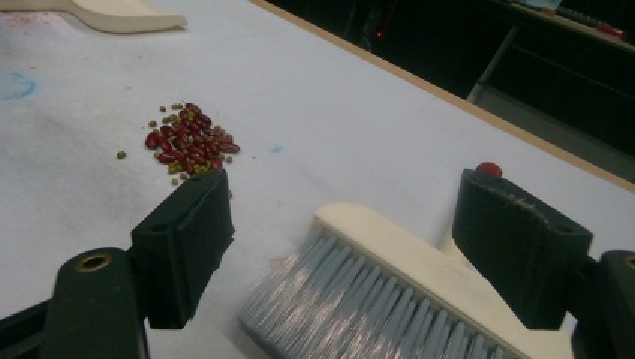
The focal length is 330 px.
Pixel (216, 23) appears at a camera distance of 438 millimetres.
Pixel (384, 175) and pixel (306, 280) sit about 127 millimetres from each other.
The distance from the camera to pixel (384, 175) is 272 millimetres.
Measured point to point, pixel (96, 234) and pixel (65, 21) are 293 millimetres apart.
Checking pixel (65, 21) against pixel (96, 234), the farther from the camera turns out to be pixel (65, 21).
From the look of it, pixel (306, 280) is 178 millimetres from the camera.
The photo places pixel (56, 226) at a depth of 165 millimetres.
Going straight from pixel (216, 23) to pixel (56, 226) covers 360 millimetres.
